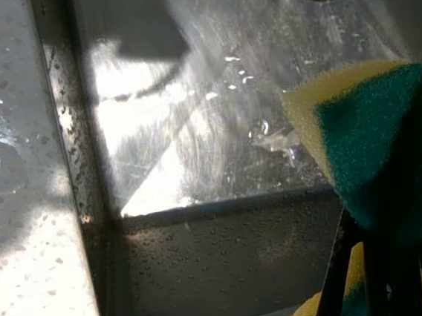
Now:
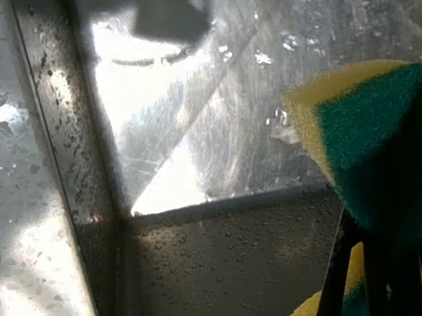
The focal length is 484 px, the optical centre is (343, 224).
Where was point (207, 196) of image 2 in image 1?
[193, 199]
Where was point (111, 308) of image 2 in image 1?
[103, 287]
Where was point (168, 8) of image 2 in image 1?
[159, 26]
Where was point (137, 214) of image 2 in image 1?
[127, 215]
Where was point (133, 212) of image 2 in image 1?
[123, 214]
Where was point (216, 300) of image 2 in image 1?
[201, 286]
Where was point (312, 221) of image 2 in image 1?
[291, 222]
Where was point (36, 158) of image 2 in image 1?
[45, 132]
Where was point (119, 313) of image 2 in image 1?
[110, 294]
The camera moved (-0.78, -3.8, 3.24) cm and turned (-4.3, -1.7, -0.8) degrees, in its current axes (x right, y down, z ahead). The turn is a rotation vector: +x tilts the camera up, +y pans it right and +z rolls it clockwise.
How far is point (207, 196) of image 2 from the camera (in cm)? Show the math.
Same point in image 1: (193, 199)
Lens distortion: small
Without the rotation = (193, 199) rotated by (4.3, 1.7, 0.8) degrees = (208, 161)
Parallax in y = 161 - 196 = -35 px
Pixels from centre = 161 - 224 = -63 px
Depth = (focal length * move down - pixels from centre * move ahead) / parallax = (484 * (-3.8) - (-63) * 3.24) / (-35) = (-1839.2 - (-204.12)) / (-35) = -1635.08 / (-35) = 46.7 cm
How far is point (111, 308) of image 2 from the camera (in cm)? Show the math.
Same point in image 1: (103, 287)
Lens distortion: small
Without the rotation = (103, 287) rotated by (4.3, 1.7, 0.8) degrees = (122, 247)
Parallax in y = 247 - 308 = -61 px
Pixels from centre = 247 - 224 = 23 px
Depth = (focal length * move down - pixels from centre * move ahead) / parallax = (484 * (-3.8) - 23 * 3.24) / (-61) = (-1839.2 - 74.52) / (-61) = -1913.72 / (-61) = 31.4 cm
